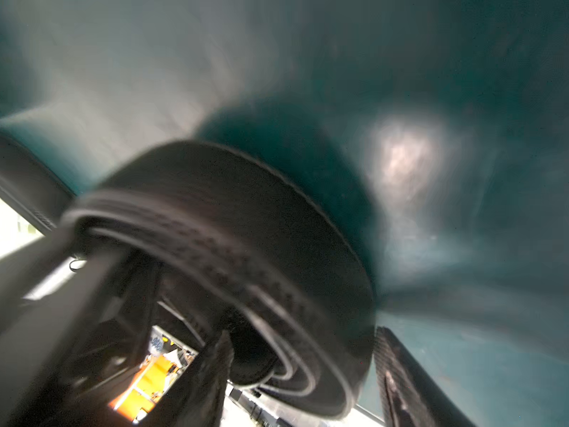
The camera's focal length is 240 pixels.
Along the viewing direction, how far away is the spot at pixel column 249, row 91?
Depth: 2.8 inches.
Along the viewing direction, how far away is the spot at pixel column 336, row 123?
Depth: 2.5 inches.
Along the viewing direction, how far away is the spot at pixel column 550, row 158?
Depth: 1.7 inches.
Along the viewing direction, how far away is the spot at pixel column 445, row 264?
Depth: 2.8 inches.
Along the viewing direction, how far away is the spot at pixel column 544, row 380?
Depth: 3.0 inches.
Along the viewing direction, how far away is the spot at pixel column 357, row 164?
Depth: 2.6 inches.
